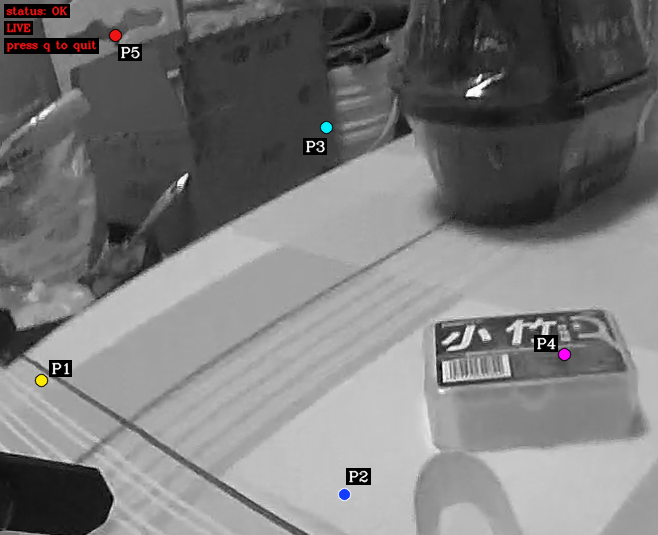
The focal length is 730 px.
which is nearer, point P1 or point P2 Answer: point P2
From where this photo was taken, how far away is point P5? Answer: 143.3cm
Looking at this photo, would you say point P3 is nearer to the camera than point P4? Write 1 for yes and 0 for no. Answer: 0
